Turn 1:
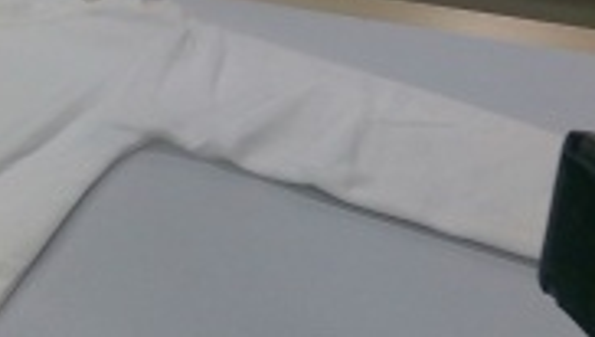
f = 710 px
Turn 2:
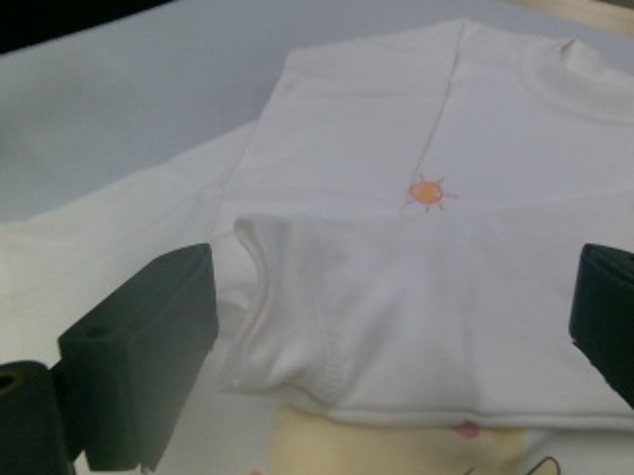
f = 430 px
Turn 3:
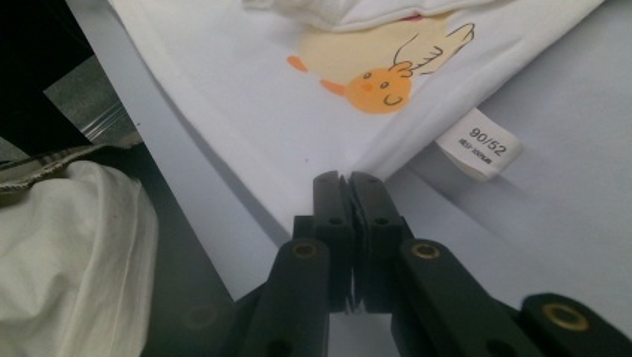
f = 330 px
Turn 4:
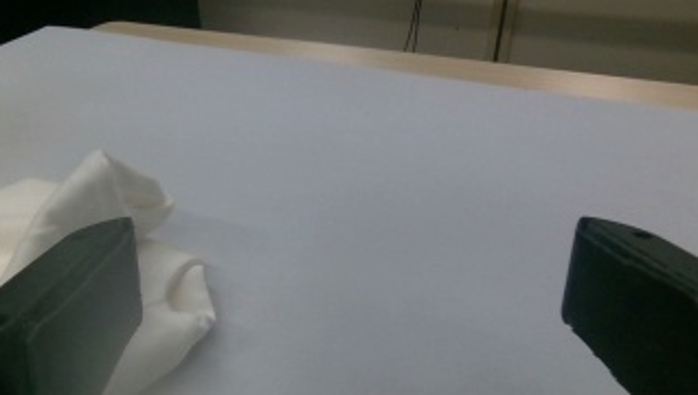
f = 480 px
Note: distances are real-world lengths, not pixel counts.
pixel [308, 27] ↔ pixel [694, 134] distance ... 1440 millimeters
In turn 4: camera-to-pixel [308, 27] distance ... 1624 millimeters
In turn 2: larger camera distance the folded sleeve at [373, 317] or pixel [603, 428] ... The folded sleeve at [373, 317]
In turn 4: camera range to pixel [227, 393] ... 185 millimeters
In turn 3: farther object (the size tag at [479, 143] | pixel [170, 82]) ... Pixel [170, 82]
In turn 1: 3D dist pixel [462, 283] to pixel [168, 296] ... 95 millimeters
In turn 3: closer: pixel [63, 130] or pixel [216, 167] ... Pixel [216, 167]
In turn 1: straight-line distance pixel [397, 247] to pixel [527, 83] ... 166 millimeters
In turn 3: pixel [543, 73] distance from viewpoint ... 141 millimeters
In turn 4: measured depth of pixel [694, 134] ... 341 millimeters
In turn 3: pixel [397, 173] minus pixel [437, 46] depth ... -29 millimeters
